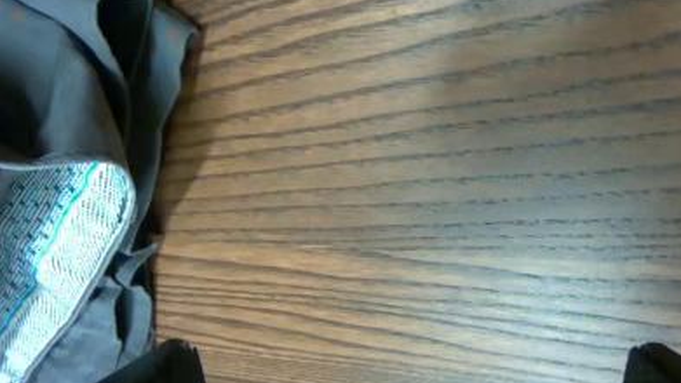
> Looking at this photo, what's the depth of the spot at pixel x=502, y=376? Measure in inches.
8.2 in
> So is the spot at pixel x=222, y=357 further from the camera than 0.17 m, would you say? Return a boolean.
True
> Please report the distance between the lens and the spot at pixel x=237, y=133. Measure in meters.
0.211 m
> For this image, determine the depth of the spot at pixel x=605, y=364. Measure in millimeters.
188 mm
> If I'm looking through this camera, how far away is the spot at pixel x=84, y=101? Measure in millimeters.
196 mm
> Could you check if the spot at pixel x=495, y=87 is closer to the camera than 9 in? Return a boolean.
True
